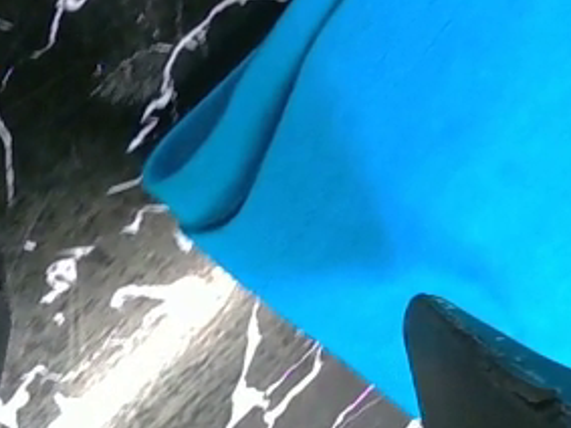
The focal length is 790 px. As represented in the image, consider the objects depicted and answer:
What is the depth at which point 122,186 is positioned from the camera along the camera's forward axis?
148 mm

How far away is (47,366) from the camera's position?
0.158 meters

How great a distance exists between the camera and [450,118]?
170 millimetres

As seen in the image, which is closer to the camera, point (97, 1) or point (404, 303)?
point (97, 1)

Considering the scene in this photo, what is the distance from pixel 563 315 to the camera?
205mm

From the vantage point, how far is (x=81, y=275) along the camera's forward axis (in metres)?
0.152

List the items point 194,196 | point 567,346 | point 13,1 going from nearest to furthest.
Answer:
point 13,1, point 194,196, point 567,346

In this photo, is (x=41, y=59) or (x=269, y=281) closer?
(x=41, y=59)

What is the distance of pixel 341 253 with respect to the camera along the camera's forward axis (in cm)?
16.8

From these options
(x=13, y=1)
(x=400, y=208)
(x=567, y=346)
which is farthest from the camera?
(x=567, y=346)

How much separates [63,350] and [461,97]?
3.85 inches

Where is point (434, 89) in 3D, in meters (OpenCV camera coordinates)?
(0.030, -0.025, 0.165)

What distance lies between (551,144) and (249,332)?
0.263 ft

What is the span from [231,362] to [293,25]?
0.075 metres

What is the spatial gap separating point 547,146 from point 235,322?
81mm

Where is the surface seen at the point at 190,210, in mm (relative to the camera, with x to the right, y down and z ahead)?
(-18, -1, 151)

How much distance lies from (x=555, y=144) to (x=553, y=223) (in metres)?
0.019

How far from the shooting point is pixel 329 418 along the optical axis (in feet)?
0.641

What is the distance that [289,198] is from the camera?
0.518 ft

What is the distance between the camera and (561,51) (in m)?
0.174

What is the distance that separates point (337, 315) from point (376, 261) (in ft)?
0.048

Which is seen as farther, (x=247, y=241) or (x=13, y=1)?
(x=247, y=241)

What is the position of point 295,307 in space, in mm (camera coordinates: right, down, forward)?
(2, 20, 168)
